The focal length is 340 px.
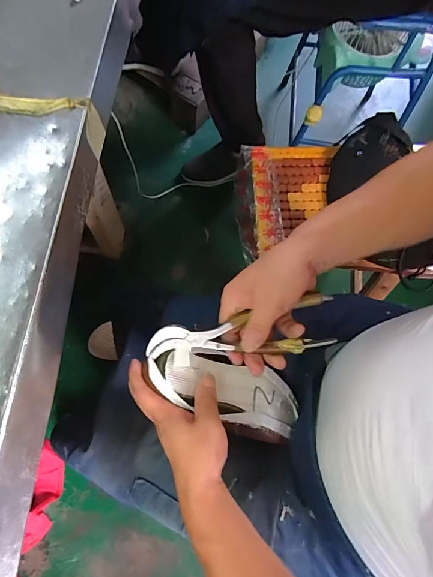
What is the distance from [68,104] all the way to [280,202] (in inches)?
14.84

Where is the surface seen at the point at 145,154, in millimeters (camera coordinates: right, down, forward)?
(-225, -410, 1118)

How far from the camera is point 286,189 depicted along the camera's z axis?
654 millimetres

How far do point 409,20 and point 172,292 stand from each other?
80.3cm

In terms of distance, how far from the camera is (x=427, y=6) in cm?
71.2

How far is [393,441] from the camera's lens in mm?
289

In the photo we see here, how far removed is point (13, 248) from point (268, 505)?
40.5cm

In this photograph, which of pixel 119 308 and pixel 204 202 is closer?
pixel 119 308

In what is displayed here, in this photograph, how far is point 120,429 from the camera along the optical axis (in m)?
0.452

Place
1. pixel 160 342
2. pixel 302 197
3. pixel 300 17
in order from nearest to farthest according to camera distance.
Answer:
pixel 160 342
pixel 302 197
pixel 300 17

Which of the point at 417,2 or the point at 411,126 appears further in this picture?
the point at 411,126

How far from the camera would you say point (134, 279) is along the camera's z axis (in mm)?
1040

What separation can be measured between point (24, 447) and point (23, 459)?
0.011 metres

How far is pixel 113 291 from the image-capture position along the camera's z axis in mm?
1007

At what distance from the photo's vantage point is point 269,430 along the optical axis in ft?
1.353

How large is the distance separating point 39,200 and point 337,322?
0.388 metres

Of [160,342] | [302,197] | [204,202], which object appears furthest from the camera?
[204,202]

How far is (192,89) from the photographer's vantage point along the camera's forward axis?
1.126 metres

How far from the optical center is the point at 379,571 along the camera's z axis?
307 millimetres

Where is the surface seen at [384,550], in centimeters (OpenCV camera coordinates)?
(15.1, 23.8, 29.2)

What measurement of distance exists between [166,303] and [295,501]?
75.0 cm

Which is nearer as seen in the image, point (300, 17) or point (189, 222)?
point (300, 17)

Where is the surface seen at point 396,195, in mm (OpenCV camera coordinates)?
(179, -90, 366)
